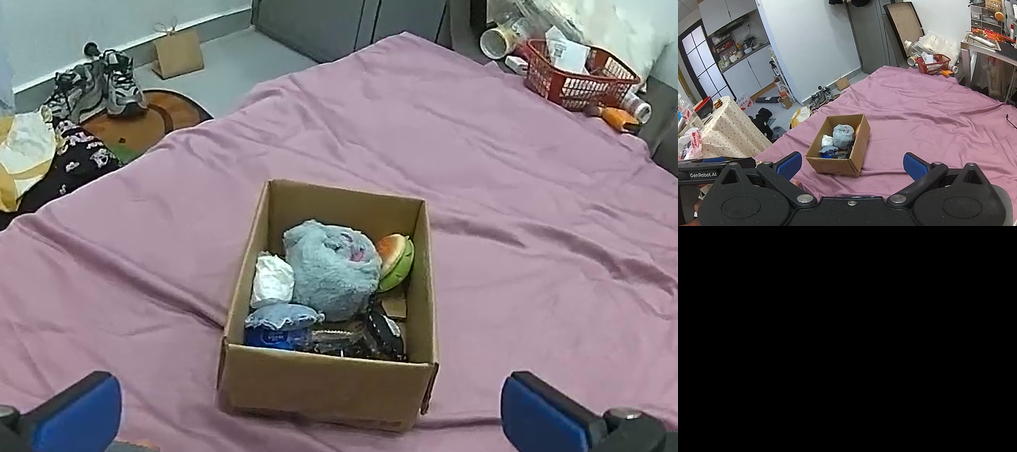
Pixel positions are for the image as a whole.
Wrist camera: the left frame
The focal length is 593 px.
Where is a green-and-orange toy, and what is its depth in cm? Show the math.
Pixel: (397, 252)
Edge pixels: (395, 234), (396, 287)
Size in pixels = √((396 - 395)² + (287 - 234)²) = 53 px
Physical size ≈ 5.0 cm
Distance = focal length × physical size / size in pixels = 593 × 5.0 / 53 = 55.9 cm
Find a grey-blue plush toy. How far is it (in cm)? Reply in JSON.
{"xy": [330, 267], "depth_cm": 49.1}
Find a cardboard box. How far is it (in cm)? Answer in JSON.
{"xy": [330, 312], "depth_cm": 50.2}
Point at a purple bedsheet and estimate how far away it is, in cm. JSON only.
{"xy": [556, 245], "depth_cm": 63.6}
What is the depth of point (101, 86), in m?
1.46
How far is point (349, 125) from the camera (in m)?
0.76
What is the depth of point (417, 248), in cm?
52.5
